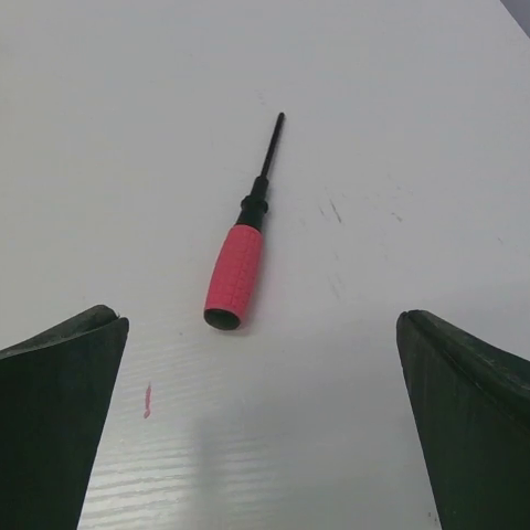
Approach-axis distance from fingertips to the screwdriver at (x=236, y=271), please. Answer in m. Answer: 0.069 m.
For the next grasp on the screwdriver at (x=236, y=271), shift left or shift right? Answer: Left.
